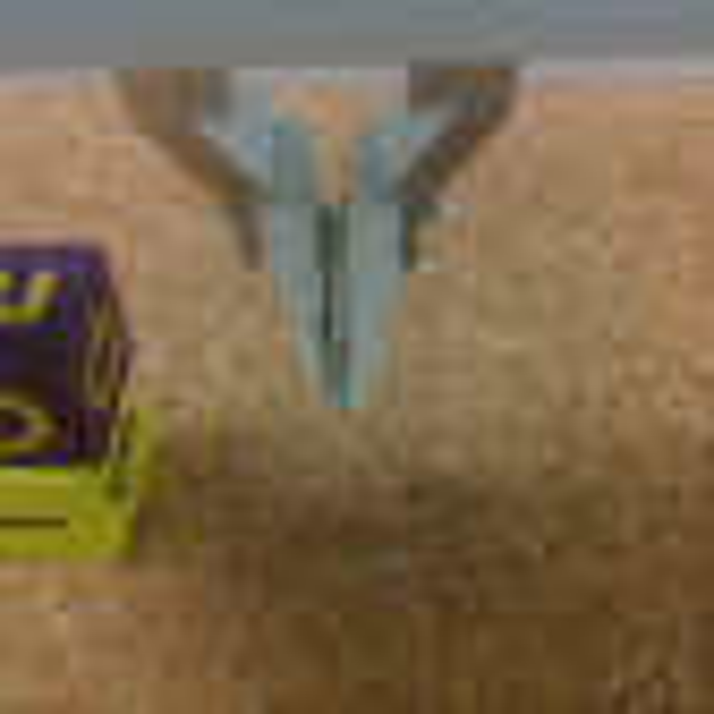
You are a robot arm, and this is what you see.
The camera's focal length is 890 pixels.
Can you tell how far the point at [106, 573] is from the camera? Looks like 21.1 centimetres.
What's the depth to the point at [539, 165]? Roughly 31.4 centimetres.
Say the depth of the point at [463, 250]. Approximately 28.5 centimetres.
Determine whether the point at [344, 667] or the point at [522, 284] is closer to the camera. The closer one is the point at [344, 667].
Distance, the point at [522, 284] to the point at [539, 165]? That's roughly 6.2 centimetres.
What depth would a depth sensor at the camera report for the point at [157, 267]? 28.1 centimetres from the camera.
